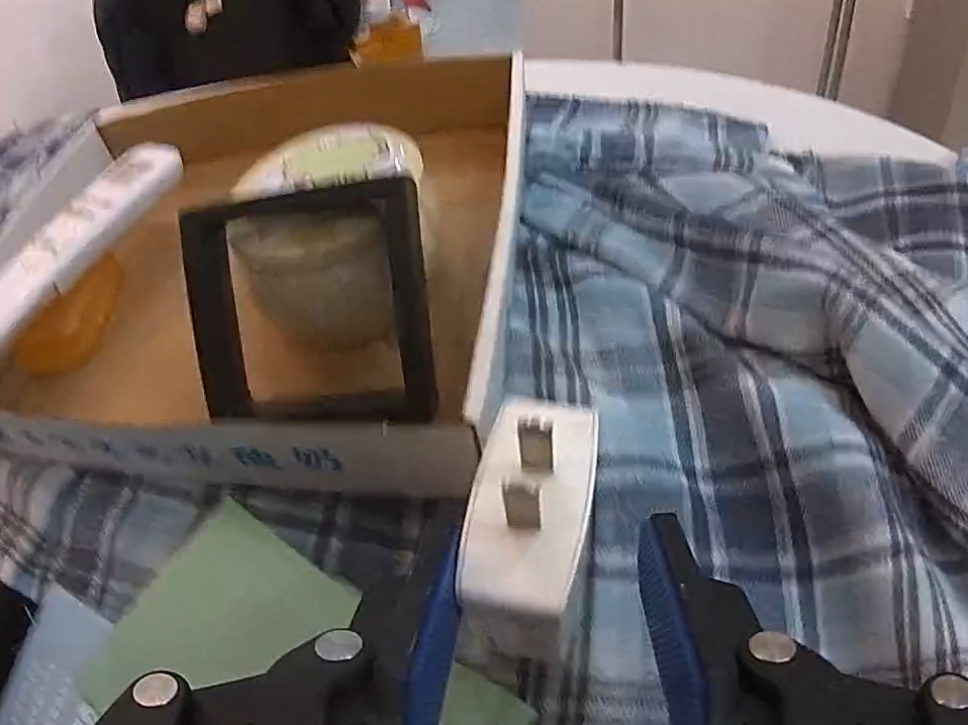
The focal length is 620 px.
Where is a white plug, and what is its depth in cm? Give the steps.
Position in the image: (522, 549)
Opposite edges: (465, 520), (588, 537)
Size in pixels = √((588 - 465)² + (537 - 520)²) = 124 px
Actual size ≈ 2.1 cm
Distance from the camera = focal length · actual size / size in pixels = 620 · 2.1 / 124 = 10.5 cm
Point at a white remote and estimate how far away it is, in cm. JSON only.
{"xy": [118, 198], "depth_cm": 21.0}
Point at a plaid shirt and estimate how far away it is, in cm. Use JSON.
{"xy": [802, 353], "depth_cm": 17.8}
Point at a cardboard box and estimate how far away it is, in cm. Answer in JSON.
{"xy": [146, 403], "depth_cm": 18.8}
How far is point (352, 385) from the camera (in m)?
0.189
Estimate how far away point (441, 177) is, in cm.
25.0
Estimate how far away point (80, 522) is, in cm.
15.9
